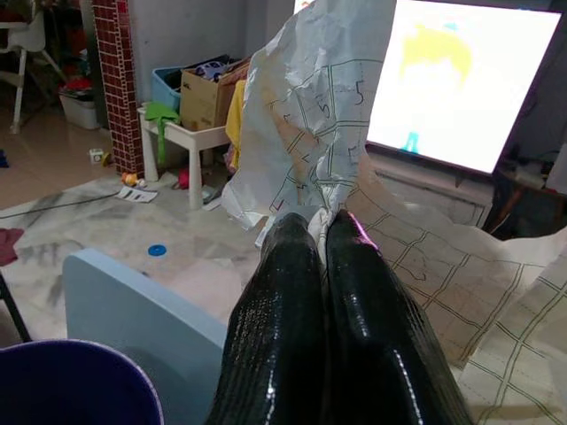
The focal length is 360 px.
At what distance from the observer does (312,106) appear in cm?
11.2

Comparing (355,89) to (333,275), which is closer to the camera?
(333,275)

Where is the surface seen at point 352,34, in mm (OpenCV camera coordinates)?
(19, -46, 95)

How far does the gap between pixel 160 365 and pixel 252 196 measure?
0.37 m

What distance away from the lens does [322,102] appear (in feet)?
0.35

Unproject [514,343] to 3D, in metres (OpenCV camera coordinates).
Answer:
(0.064, 0.037, 0.099)

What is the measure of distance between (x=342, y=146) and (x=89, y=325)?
524 millimetres

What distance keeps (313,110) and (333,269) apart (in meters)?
0.06

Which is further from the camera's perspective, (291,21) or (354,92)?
(291,21)

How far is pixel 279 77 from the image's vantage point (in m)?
0.13

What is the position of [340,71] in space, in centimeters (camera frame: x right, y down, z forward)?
(1.7, -3.8, 9.9)

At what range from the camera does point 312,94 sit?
0.11 meters

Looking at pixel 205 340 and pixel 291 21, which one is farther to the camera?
pixel 205 340

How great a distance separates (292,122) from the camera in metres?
0.12

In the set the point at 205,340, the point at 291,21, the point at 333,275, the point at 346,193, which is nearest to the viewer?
the point at 333,275

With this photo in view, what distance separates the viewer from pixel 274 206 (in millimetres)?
131

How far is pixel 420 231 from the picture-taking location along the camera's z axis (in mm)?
134

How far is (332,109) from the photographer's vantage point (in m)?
0.10

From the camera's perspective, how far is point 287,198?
126 mm

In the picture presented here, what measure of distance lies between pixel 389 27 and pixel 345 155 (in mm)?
33

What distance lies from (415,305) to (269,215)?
7.6 cm

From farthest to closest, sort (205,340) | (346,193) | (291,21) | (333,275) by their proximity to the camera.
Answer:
(205,340)
(291,21)
(346,193)
(333,275)

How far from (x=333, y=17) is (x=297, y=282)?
76mm
